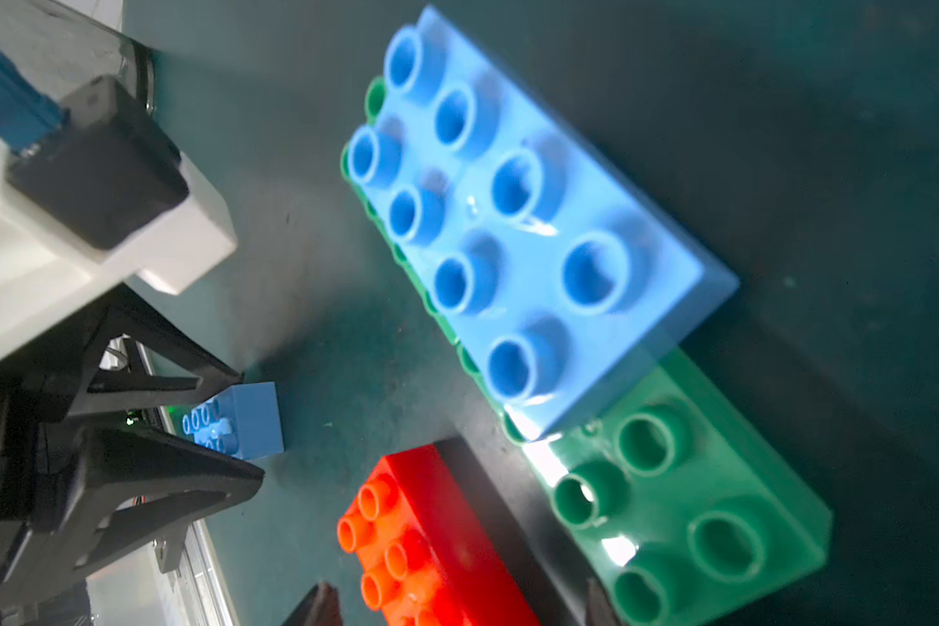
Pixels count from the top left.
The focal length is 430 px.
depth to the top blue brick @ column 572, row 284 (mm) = 62
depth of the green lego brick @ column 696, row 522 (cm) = 6.3
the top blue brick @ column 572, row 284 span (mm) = 70
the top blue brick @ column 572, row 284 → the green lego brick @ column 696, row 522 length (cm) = 3.7
